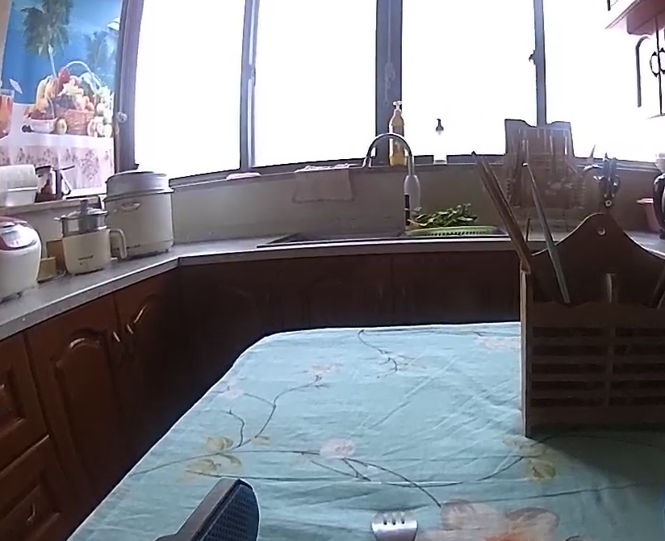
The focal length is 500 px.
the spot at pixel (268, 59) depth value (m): 2.30
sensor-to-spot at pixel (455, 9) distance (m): 2.03
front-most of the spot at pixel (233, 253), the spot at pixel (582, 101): spot at pixel (233, 253)
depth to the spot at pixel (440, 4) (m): 2.05
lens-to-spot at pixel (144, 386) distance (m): 1.42
